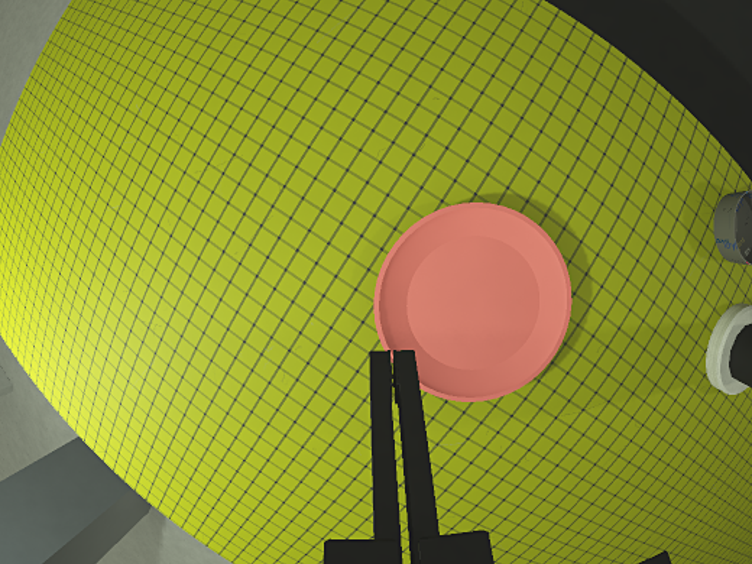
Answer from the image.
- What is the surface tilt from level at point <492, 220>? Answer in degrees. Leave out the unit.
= 22
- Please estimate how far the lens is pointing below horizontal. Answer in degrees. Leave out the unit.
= 81
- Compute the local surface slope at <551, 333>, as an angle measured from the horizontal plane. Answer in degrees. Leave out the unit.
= 23
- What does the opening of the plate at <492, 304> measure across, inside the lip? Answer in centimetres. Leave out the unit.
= 14
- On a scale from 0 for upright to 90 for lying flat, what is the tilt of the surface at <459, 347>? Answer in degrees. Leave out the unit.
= 90
